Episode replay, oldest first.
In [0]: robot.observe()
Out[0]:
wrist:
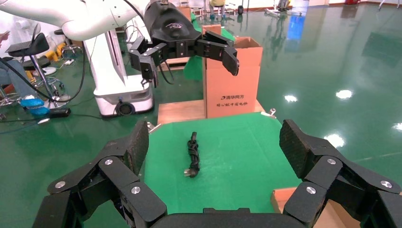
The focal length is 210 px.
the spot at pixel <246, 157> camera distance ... 70.2 cm.
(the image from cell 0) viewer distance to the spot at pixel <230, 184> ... 61.4 cm.
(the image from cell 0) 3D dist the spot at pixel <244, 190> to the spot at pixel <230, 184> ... 4.4 cm.
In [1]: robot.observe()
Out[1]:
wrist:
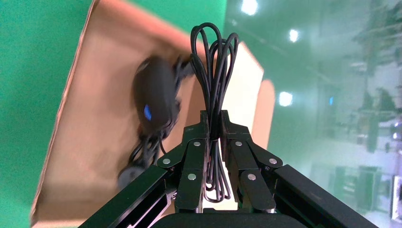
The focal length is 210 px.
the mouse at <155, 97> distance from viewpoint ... 22.8 cm.
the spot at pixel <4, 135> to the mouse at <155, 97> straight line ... 13.3 cm.
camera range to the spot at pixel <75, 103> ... 20.1 cm.
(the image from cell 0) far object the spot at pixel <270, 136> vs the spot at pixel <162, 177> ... The spot at pixel <270, 136>.
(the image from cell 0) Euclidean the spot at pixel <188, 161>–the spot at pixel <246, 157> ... 19.5 cm.
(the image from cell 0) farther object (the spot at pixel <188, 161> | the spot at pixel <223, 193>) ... The spot at pixel <188, 161>.
